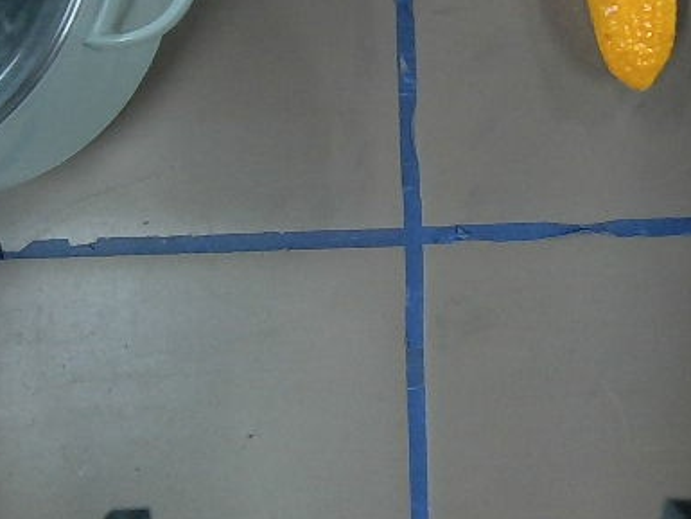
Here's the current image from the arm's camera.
Query: Determine whether point [126, 124] is positioned at a distance of less than 100 cm from the camera. True or false?
Result: True
Query: Determine whether point [227, 485] is positioned at a distance of less than 30 cm from the camera. True or false?
Result: False
Query: Determine whether point [268, 123] is positioned at a distance of less than 21 cm from the camera. True or false?
Result: False
Query: Determine whether point [119, 390] is positioned at a distance of less than 20 cm from the camera. True or false?
Result: False
Query: Determine whether point [345, 69] is positioned at a distance of less than 20 cm from the camera. True or false?
Result: False
Query: Determine whether point [332, 218] is positioned at a distance of less than 21 cm from the camera. True or false?
Result: False
